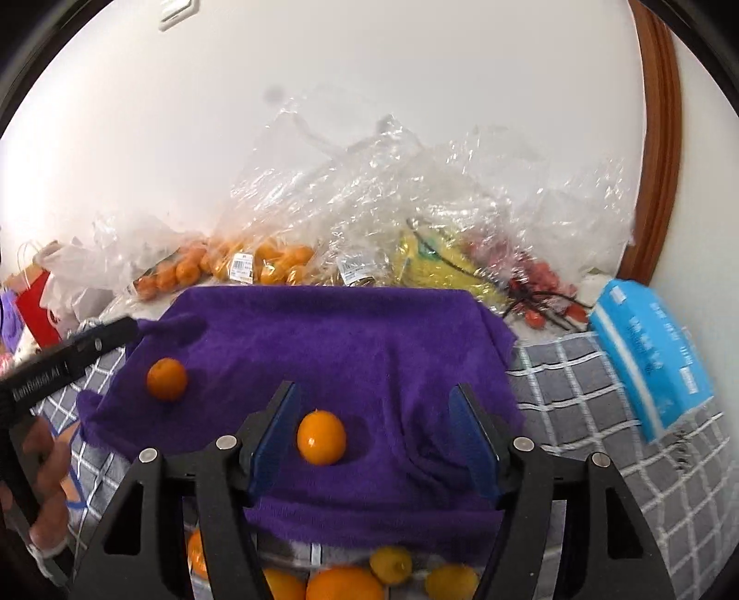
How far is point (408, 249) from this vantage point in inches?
11.97

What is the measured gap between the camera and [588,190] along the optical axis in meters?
0.292

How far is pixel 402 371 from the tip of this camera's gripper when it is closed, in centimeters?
10.4

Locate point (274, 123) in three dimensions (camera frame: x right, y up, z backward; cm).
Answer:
(-11.0, 21.1, -24.8)

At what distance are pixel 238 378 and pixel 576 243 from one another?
1.413ft

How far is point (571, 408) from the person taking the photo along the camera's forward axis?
0.606 feet

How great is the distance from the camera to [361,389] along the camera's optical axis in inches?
8.65

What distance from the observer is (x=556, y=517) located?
4.63 inches

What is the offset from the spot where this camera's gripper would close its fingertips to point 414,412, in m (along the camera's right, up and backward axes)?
(0.027, -0.033, -0.062)

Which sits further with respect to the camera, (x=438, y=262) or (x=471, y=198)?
(x=438, y=262)

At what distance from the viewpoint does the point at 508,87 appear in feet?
0.847

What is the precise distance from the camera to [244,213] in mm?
337

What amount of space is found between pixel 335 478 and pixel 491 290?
0.231 metres

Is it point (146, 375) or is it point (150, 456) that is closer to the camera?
point (150, 456)

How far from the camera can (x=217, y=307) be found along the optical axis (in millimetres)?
290

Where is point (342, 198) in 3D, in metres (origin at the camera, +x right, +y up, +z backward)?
(-0.040, 0.140, -0.324)

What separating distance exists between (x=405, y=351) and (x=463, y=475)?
0.121 meters

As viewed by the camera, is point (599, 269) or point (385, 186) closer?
point (385, 186)

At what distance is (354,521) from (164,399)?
19.4 centimetres

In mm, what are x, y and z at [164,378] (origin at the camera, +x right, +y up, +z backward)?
(-182, -56, -192)

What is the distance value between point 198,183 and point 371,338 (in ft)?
1.250

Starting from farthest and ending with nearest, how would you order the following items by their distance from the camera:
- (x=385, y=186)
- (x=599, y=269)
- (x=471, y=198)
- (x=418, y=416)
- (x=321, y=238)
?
(x=599, y=269) → (x=321, y=238) → (x=385, y=186) → (x=471, y=198) → (x=418, y=416)

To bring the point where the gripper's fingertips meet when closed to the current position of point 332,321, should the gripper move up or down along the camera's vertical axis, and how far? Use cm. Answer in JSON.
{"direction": "up", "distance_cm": 2.9}

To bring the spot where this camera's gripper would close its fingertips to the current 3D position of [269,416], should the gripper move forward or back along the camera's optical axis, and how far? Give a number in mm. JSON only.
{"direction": "back", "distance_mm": 46}

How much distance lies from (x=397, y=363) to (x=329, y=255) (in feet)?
0.511

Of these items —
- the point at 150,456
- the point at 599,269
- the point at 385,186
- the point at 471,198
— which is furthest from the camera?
the point at 599,269

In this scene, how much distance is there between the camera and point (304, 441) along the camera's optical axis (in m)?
0.157
